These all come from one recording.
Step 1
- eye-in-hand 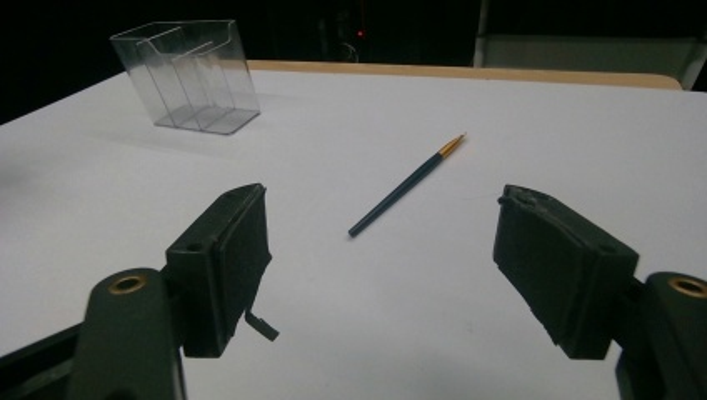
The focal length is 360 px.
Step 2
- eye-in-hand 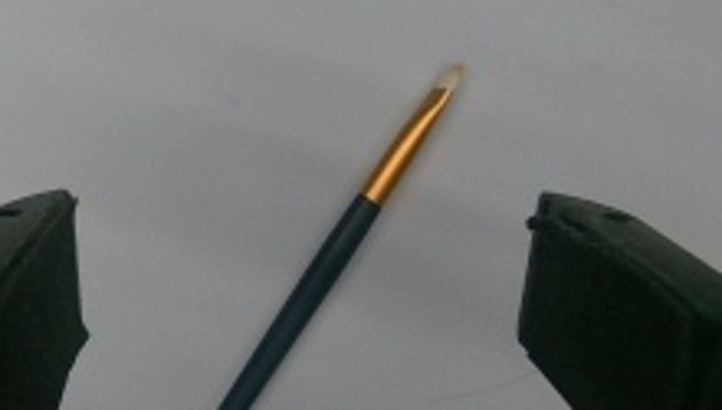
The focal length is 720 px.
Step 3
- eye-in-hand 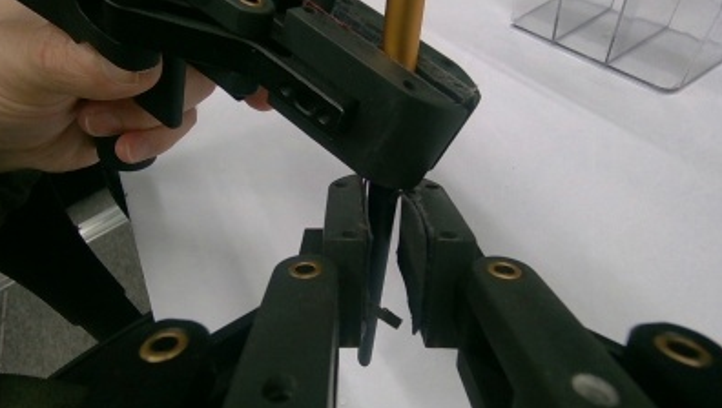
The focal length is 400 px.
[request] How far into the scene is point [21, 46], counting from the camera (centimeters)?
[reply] 11.1
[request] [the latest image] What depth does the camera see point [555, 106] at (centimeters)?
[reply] 24.4
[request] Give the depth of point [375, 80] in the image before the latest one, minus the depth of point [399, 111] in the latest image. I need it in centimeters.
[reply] 12.0
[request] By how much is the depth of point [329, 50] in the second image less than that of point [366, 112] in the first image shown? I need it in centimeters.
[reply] 19.2
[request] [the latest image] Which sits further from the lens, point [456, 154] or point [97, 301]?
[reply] point [97, 301]
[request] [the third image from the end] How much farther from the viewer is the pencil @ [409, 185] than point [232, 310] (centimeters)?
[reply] 19.5
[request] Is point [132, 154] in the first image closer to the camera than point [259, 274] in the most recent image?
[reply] no
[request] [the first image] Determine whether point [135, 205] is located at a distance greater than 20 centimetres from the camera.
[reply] yes
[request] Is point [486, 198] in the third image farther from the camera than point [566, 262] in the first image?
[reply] yes
